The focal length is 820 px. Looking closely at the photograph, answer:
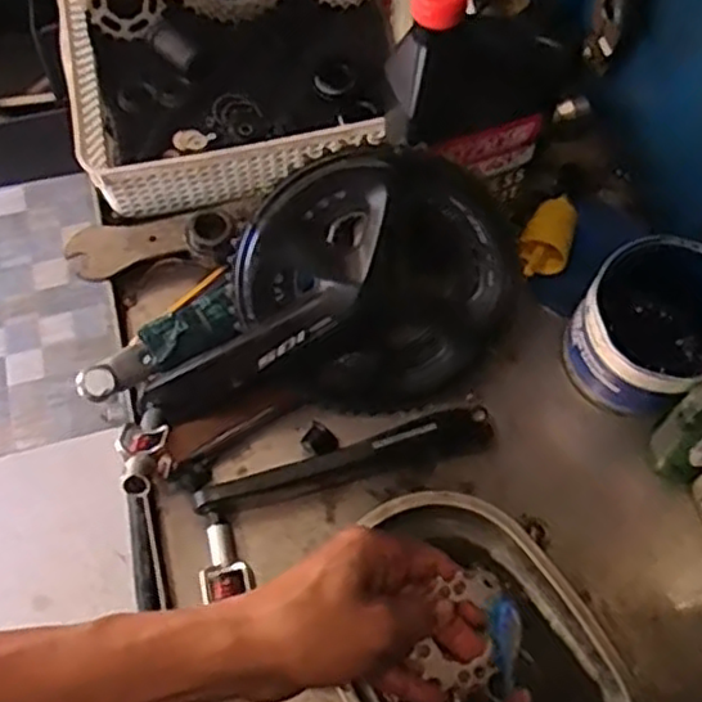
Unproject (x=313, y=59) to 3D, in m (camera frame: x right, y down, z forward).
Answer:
(-0.033, -0.255, 0.712)

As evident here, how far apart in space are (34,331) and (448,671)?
131.1 cm

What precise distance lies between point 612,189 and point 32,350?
120.1 centimetres

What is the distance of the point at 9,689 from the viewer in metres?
0.376

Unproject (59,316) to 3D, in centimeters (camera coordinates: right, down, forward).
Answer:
(-56.2, -6.6, 157.1)

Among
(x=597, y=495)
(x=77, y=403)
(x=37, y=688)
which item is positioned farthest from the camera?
(x=77, y=403)

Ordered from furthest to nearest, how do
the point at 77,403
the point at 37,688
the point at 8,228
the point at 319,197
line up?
the point at 8,228 > the point at 77,403 > the point at 319,197 > the point at 37,688

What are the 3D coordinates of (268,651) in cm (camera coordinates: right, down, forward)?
(-3.9, 14.2, 39.1)

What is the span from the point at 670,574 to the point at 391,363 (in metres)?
0.237

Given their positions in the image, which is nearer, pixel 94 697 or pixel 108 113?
pixel 94 697

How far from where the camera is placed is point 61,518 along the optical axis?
1.438 m

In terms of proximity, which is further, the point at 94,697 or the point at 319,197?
the point at 319,197

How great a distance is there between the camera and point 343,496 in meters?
0.581

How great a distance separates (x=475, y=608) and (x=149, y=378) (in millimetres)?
268

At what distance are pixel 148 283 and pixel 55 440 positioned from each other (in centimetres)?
93.7

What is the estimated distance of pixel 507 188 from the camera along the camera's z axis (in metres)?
0.583

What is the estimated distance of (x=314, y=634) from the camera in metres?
0.394

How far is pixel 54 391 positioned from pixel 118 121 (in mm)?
924

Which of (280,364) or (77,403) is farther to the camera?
(77,403)

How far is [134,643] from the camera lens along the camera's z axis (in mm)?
390

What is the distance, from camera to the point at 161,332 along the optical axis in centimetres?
57.5

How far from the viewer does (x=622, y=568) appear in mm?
569

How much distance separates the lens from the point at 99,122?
0.688m
